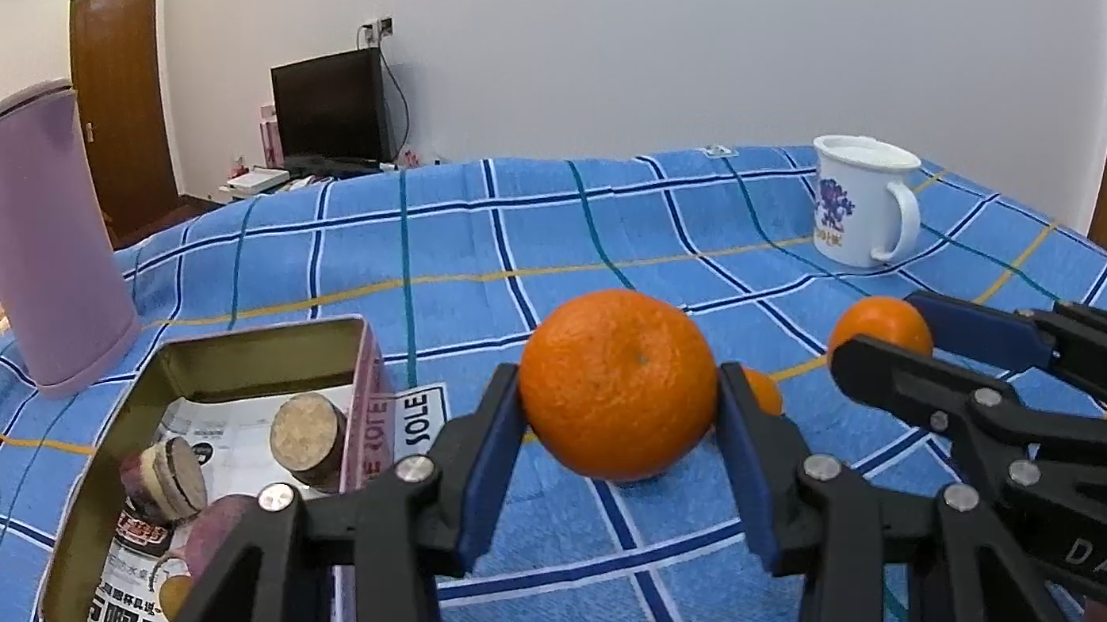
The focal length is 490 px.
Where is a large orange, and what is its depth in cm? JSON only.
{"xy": [617, 377], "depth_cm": 9.7}
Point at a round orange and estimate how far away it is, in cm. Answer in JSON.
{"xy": [894, 320], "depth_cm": 12.8}
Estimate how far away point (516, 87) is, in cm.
147.0
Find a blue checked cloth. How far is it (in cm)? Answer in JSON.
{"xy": [617, 613], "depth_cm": 13.3}
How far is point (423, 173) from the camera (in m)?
0.40
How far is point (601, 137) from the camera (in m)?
1.44
